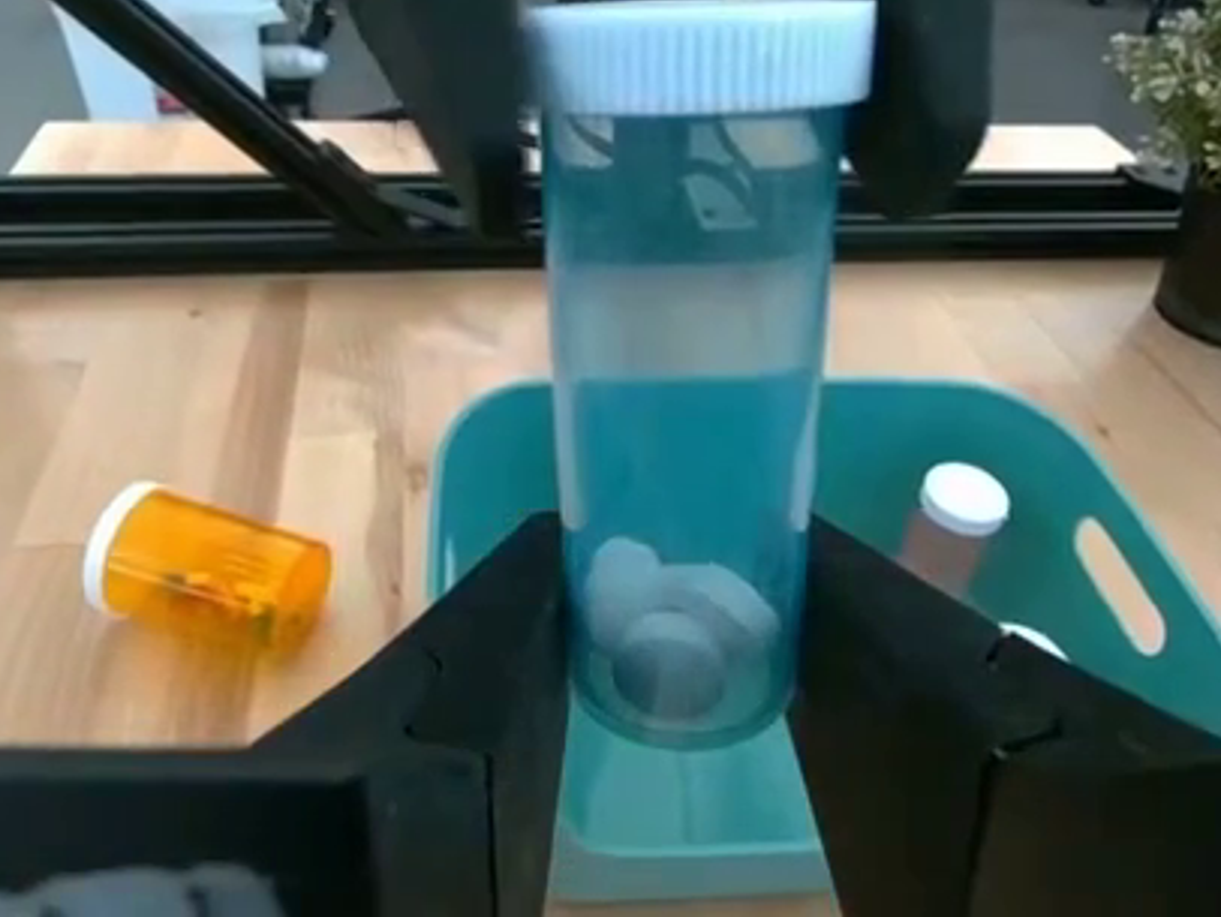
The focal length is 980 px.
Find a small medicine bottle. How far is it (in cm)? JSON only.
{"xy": [215, 575], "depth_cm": 30.3}
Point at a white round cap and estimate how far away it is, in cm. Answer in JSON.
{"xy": [696, 55], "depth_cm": 6.3}
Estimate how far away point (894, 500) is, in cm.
34.5
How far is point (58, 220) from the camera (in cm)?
50.0
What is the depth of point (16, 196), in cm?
50.0
